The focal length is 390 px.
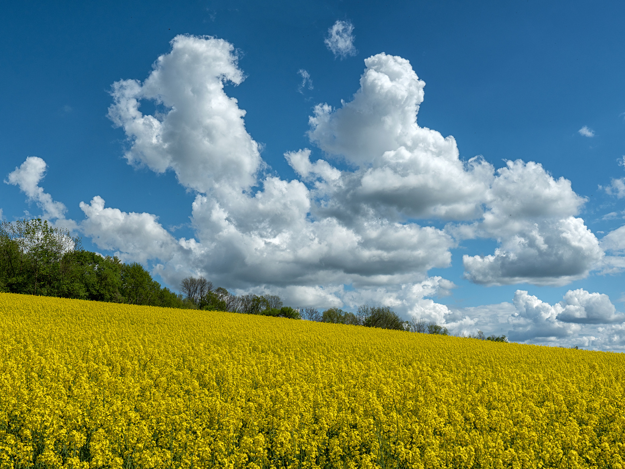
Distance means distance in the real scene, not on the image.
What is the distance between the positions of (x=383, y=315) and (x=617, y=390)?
184 feet

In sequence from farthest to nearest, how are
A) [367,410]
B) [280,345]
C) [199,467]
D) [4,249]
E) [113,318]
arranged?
[4,249]
[113,318]
[280,345]
[367,410]
[199,467]

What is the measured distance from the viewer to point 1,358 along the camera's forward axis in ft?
44.6

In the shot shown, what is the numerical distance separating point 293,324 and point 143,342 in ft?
55.6

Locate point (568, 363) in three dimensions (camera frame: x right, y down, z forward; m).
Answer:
(16.74, 8.46, 24.69)

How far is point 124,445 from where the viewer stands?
783 cm

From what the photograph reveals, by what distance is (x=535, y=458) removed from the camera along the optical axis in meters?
8.06

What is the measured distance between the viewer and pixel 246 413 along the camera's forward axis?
368 inches

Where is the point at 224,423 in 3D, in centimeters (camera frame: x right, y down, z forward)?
(-187, 402, 826)

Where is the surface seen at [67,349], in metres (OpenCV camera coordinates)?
(-10.34, 4.86, 16.57)

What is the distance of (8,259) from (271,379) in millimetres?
53179

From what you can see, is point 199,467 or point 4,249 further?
point 4,249

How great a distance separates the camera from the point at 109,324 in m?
24.9

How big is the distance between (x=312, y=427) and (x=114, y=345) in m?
13.0

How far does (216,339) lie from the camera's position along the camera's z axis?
22.4 metres

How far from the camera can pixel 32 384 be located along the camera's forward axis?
10266 millimetres

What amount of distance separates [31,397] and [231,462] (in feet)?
19.0

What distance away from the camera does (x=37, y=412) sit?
837cm

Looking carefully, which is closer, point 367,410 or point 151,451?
point 151,451

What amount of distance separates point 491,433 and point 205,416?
23.1ft

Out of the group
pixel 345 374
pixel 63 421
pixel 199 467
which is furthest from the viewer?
pixel 345 374

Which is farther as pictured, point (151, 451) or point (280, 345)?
point (280, 345)

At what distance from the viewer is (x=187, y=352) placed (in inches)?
687
